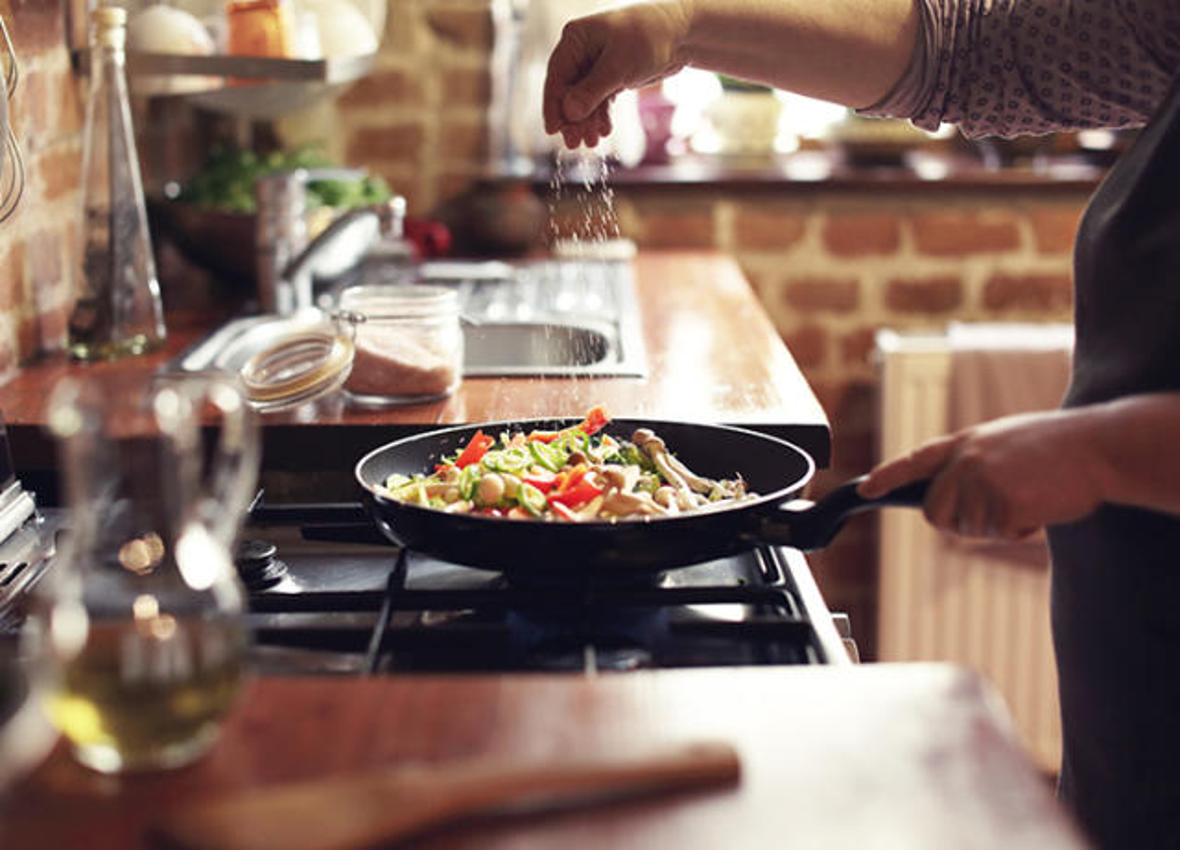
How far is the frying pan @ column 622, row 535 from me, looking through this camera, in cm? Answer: 131.1 cm
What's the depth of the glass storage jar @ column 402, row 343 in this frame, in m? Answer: 1.757 m
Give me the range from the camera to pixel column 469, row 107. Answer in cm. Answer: 262.8 cm
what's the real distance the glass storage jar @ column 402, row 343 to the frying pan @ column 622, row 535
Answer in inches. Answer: 19.5 in
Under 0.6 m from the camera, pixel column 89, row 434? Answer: No
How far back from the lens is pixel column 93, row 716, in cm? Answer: 108.4 cm
